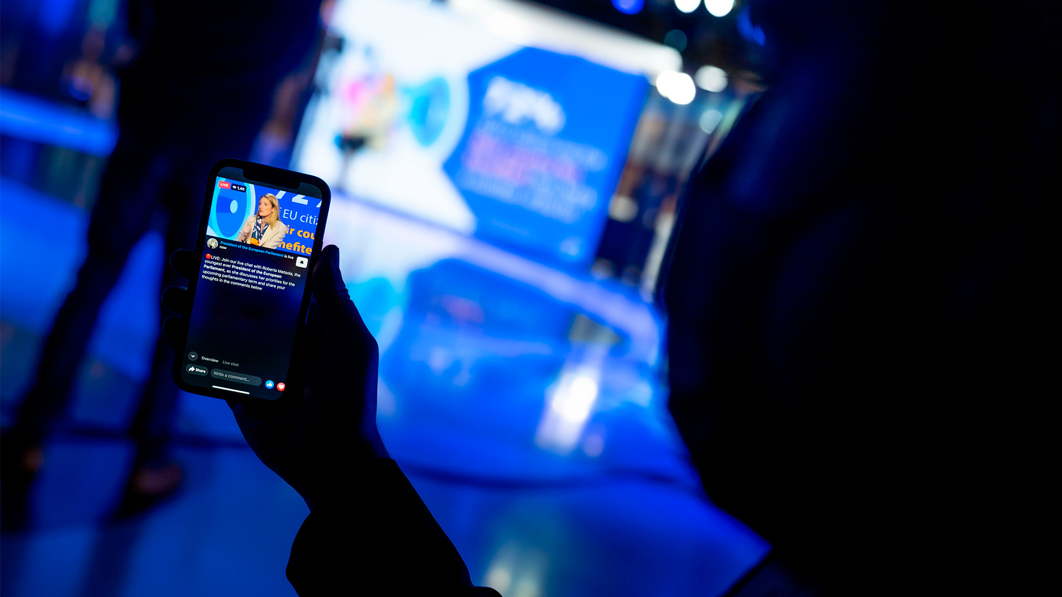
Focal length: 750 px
the smartphone depth from viewpoint	449 mm
the smartphone width across	69 mm
longest side of the smartphone	142 mm
